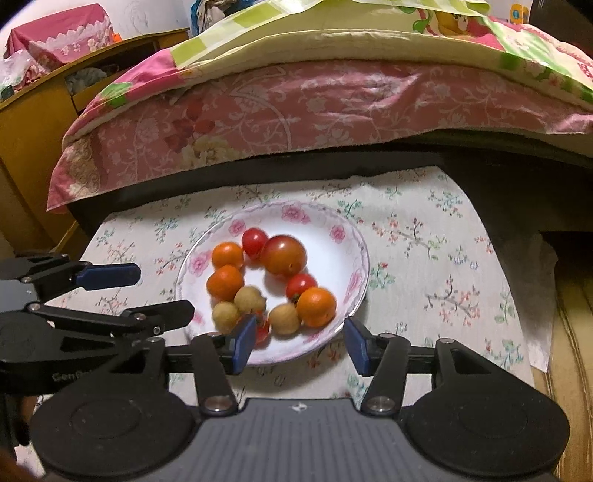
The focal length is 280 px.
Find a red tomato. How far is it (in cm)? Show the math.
Pixel: (254, 238)
Edges: (246, 253), (259, 229)
Span in pixels = √((259 - 246)² + (253 - 229)²) = 27 px
Actual span ≈ 2.8 cm
Depth = focal length · actual span / span in pixels = 280 · 2.8 / 27 = 29.0 cm
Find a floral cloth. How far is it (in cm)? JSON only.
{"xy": [299, 106], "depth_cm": 29.8}
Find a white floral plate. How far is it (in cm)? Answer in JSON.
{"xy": [334, 243], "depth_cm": 26.9}
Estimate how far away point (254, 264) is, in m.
0.282
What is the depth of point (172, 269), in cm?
30.7
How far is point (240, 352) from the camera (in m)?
0.105
